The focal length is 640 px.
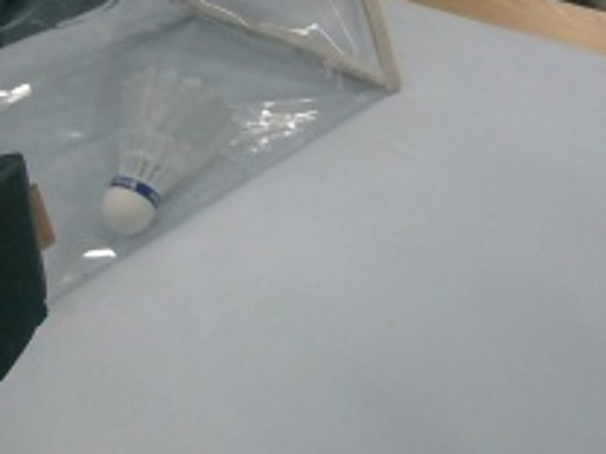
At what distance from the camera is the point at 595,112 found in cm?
35.0

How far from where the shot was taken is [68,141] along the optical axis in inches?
15.19

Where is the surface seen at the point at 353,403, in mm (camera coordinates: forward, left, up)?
(237, -19, -64)

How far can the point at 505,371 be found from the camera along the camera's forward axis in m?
0.240

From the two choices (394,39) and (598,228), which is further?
(394,39)

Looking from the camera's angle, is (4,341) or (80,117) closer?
(4,341)

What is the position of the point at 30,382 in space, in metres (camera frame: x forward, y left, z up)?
(0.258, 0.109, -0.062)

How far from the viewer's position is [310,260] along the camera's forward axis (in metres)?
0.291

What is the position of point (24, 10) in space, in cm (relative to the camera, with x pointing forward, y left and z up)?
(40.9, 18.3, 14.3)

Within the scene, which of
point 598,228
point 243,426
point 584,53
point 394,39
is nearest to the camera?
point 243,426

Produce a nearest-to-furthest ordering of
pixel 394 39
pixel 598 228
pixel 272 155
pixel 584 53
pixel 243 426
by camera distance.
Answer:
pixel 243 426 → pixel 598 228 → pixel 272 155 → pixel 584 53 → pixel 394 39

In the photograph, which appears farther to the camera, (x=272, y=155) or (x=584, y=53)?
(x=584, y=53)

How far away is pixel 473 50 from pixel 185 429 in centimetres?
30.2

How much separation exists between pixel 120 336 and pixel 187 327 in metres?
0.028

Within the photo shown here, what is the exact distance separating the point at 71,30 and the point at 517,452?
1.502 feet

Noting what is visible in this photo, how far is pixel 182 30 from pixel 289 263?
27.0 centimetres

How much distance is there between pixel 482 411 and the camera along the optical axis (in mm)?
229

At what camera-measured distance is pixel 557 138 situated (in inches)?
13.25

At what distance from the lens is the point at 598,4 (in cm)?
192.6

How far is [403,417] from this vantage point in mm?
231

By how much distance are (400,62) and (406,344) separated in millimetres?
223

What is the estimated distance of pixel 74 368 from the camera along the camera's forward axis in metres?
0.261

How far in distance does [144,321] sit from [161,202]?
78 mm
